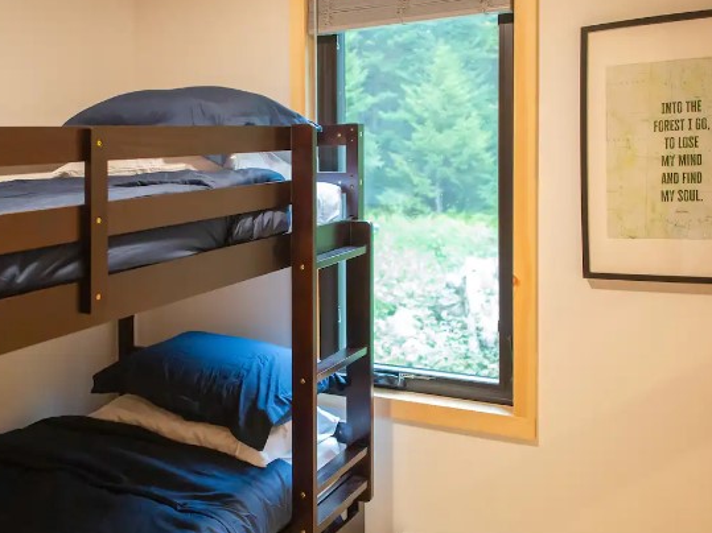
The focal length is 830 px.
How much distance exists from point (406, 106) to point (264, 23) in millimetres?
580

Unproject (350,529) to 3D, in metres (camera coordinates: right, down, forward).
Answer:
(-0.02, 0.82, 2.58)

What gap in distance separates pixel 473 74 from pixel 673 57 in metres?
0.60

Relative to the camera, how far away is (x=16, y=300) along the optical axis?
4.39 ft

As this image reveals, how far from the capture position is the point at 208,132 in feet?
5.82

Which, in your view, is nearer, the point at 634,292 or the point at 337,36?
the point at 634,292

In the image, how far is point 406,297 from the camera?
2797 mm

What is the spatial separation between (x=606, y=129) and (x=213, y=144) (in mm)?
1140

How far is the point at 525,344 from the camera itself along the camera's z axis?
2.51 meters

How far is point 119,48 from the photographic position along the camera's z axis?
10.2 feet

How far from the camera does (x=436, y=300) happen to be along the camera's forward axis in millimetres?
2751

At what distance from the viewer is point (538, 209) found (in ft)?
8.12

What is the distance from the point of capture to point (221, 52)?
2.96 metres

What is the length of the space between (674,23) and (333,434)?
4.98 ft

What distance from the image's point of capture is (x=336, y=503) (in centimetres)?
242

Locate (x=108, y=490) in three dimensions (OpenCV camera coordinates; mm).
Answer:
(-650, 590, 2140)

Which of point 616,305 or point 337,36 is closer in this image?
point 616,305

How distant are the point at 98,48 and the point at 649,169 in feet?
6.40

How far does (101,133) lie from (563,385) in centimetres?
159

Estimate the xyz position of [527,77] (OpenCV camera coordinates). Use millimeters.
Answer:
(489, -543, 2444)

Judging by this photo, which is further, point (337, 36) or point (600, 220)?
point (337, 36)
